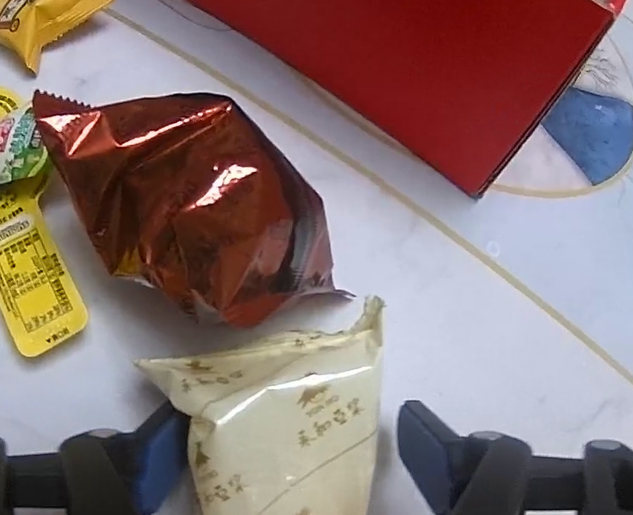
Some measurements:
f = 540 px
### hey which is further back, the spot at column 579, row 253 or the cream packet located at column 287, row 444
It's the spot at column 579, row 253.

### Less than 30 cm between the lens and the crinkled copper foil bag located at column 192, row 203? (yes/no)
yes

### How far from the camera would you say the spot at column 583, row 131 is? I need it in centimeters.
Somewhere near 26.5 cm.

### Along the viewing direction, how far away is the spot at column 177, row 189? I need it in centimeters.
It's about 13.2 cm away.

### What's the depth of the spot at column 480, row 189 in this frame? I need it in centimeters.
About 21.8 cm from the camera.

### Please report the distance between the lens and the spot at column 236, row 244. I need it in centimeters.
12.1 cm, roughly.

